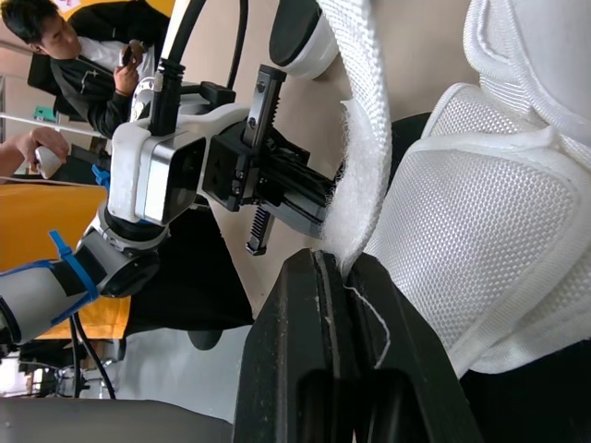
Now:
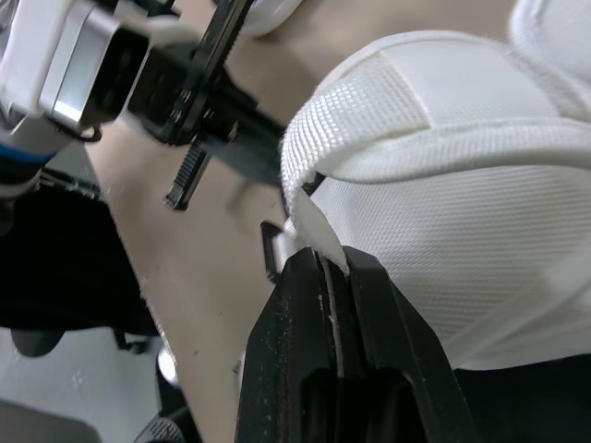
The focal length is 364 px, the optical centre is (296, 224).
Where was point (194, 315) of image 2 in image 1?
hidden
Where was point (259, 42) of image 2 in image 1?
[317, 82]
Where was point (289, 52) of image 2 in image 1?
[340, 89]
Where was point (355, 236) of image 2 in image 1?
hidden
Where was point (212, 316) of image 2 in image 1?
hidden
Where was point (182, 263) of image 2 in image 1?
hidden
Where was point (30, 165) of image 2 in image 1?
[157, 226]
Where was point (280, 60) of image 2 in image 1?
[333, 98]
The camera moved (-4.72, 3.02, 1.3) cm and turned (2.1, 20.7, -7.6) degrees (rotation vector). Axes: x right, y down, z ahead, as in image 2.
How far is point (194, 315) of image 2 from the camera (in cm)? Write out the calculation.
Match in image 1: hidden, so can't triangulate
Depth by eye: about 25.8 cm
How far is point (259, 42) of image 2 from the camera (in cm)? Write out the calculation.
Match in image 1: (317, 82)
Lens distortion: small
Without the rotation = (317, 82) rotated by (-2.1, -20.7, 7.6) degrees = (202, 88)
Parallax in x = 202 - 259 = -57 px
Pixels from centre = 202 - 296 = -94 px
Depth = (focal length * move right - pixels from centre * move ahead) / parallax = (364 * (-4.72) - (-94) * 1.3) / (-57) = (-1718.08 - (-122.2)) / (-57) = -1595.88 / (-57) = 28.0 cm
